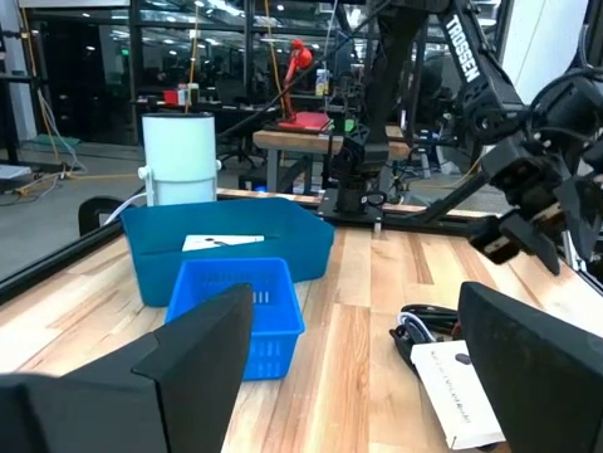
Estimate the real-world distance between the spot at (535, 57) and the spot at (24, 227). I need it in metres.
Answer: Around 4.47 meters.
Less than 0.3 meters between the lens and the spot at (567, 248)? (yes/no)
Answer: no
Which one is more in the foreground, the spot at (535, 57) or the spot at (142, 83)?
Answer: I'd say the spot at (535, 57).
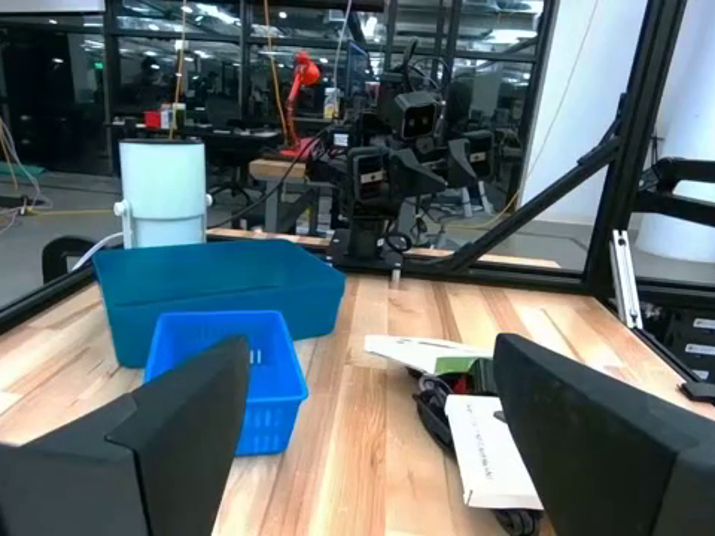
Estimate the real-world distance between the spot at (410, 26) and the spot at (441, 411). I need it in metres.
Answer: Around 4.16 meters.
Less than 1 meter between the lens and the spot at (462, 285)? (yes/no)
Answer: yes
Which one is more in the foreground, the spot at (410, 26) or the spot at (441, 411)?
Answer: I'd say the spot at (441, 411).
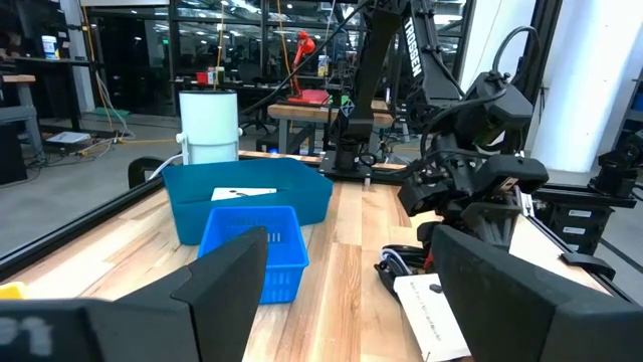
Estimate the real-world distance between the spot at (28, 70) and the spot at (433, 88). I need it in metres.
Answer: Around 4.48 meters.
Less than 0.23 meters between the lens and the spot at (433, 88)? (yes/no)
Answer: no
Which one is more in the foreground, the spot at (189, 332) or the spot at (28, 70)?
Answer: I'd say the spot at (189, 332).
